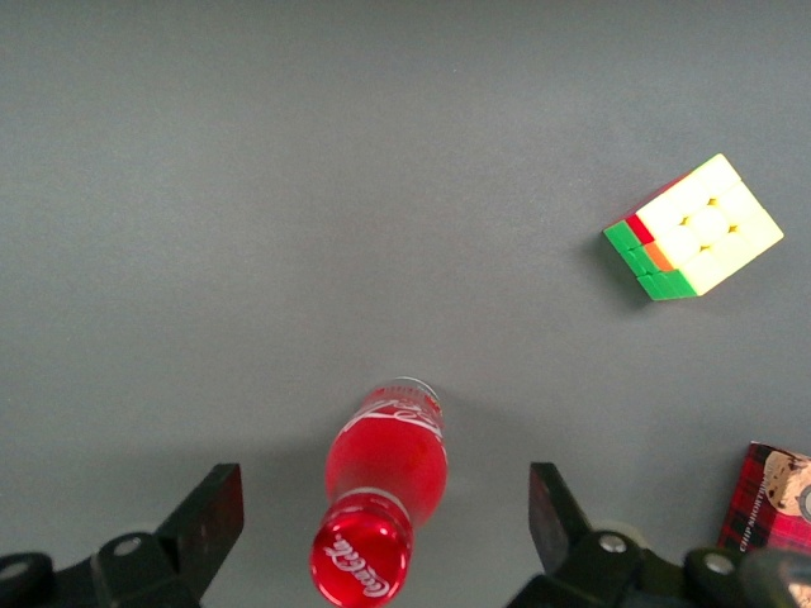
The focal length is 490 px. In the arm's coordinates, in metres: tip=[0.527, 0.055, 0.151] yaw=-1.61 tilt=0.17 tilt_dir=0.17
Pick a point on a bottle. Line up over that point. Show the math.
Bottle: pixel (387, 461)
Going straight down, the gripper lands at: (388, 451)
Error right in the picture ≈ -0.001 m
Error up in the picture ≈ -0.003 m
Picture right, in the arm's axes = (cos(yaw), sin(yaw)) = (cos(-1.61), sin(-1.61)) = (-0.039, -0.999)
Picture up, in the arm's axes = (-sin(yaw), cos(yaw)) = (0.999, -0.039)
Move = error right * picture right + error up * picture up = -0.001 * (-0.039, -0.999) + (-0.003) * (0.999, -0.039) = (-0.003, 0.001) m
Target = tip + move = (0.527, 0.055) + (-0.003, 0.001) = (0.524, 0.056) m
Length of the move = sqrt((-0.003)^2 + 0.001^2) = 0.003 m
Lined up to begin with (within 0.02 m)? 0.003 < 0.02, so yes
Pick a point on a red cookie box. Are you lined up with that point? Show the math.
Red cookie box: pixel (769, 507)
Going straight down, the gripper lands at: (388, 451)
Error right in the picture ≈ 0.206 m
Error up in the picture ≈ -0.062 m
Picture right, in the arm's axes = (cos(yaw), sin(yaw)) = (cos(-1.61), sin(-1.61)) = (-0.039, -0.999)
Picture up, in the arm's axes = (-sin(yaw), cos(yaw)) = (0.999, -0.039)
Move = error right * picture right + error up * picture up = 0.206 * (-0.039, -0.999) + (-0.062) * (0.999, -0.039) = (-0.070, -0.203) m
Target = tip + move = (0.527, 0.055) + (-0.070, -0.203) = (0.457, -0.148) m
Length of the move = sqrt((-0.070)^2 + (-0.203)^2) = 0.215 m
Lined up (within 0.02 m)? 0.215 >= 0.02, so no
